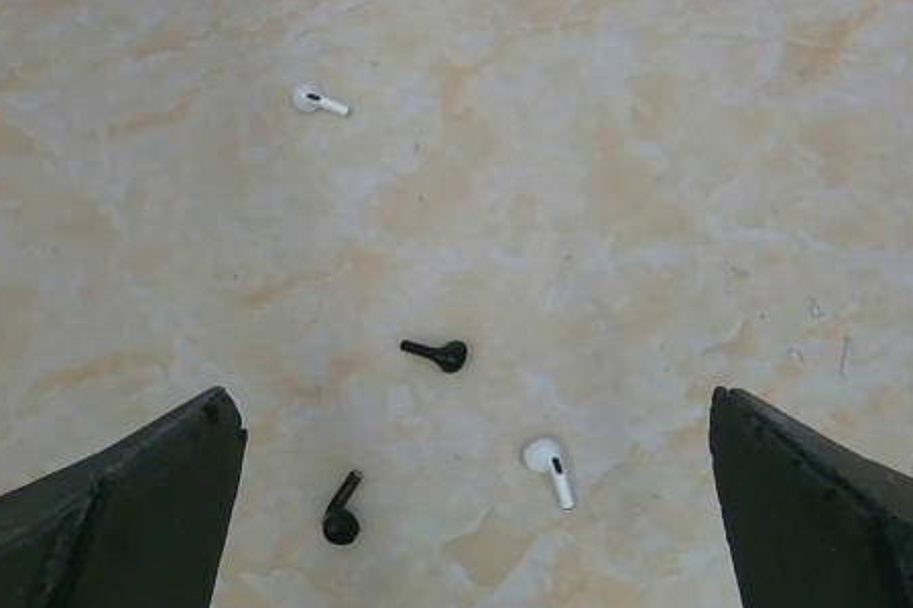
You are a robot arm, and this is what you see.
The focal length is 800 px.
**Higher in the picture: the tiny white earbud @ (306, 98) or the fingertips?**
the tiny white earbud @ (306, 98)

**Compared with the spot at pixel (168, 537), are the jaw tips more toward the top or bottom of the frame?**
top

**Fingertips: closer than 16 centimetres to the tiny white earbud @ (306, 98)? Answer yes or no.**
no

